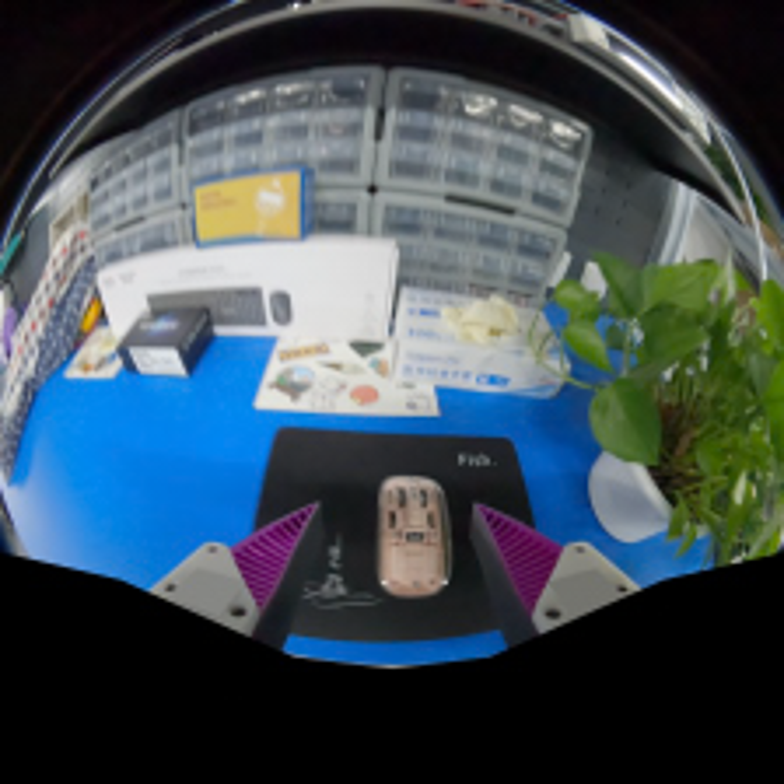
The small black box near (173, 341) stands 5.5 cm high.
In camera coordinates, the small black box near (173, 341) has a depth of 31.8 cm.
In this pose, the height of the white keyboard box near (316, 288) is 13.9 cm.
